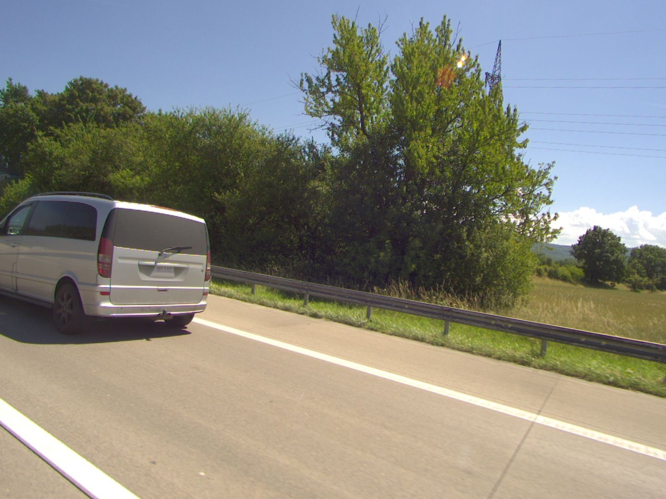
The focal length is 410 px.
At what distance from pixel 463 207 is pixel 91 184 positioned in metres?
23.5

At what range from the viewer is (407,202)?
48.7ft

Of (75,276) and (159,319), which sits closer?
(159,319)

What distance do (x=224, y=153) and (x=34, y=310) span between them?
14.6m

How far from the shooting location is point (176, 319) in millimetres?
5063

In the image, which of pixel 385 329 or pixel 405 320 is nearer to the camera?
pixel 385 329

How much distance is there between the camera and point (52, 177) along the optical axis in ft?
95.5

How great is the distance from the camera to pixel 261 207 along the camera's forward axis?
2014 cm

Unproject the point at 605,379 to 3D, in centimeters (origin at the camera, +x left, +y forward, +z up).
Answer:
(-465, 666, -213)

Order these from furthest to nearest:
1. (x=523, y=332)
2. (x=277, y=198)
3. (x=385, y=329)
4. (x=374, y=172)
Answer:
(x=277, y=198), (x=374, y=172), (x=385, y=329), (x=523, y=332)

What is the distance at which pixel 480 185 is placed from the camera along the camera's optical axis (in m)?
17.3

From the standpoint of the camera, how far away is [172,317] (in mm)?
5019

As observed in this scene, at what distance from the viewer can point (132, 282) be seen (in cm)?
498

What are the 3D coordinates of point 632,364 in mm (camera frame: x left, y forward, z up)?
(-6496, 8460, -2398)

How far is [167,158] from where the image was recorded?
21.7m

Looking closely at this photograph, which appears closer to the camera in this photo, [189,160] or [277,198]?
[277,198]

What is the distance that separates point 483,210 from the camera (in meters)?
15.6

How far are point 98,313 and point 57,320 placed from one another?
6.30 feet

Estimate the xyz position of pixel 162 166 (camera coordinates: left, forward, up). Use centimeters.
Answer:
(931, 2330, 440)

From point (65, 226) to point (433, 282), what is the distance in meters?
11.7

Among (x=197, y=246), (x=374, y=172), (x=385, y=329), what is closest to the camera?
(x=197, y=246)

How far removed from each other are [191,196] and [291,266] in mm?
7114

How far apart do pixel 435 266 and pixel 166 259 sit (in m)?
11.7
